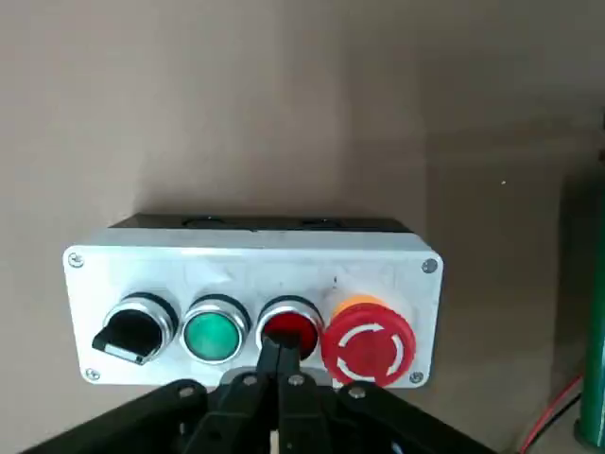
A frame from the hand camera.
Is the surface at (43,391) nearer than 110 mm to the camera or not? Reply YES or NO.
NO.

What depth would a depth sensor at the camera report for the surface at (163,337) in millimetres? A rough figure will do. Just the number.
157

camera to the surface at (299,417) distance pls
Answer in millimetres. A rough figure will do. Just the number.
85

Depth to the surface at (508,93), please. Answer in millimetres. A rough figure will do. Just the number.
207

